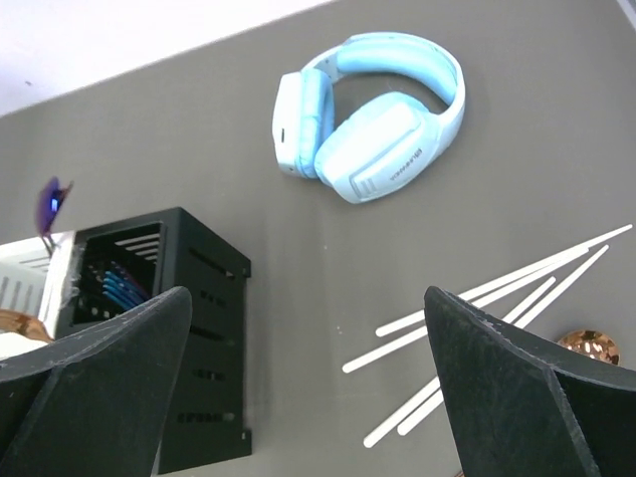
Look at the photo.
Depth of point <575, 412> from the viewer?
6.5 cm.
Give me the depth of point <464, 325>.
11.1 cm.
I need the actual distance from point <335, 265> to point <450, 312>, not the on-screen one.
27.4 cm.
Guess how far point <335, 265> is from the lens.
39.6 cm.
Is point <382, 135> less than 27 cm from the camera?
No.
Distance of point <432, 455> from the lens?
30.8 cm.
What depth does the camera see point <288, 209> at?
43.9 cm.
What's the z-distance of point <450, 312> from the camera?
12.3 cm.
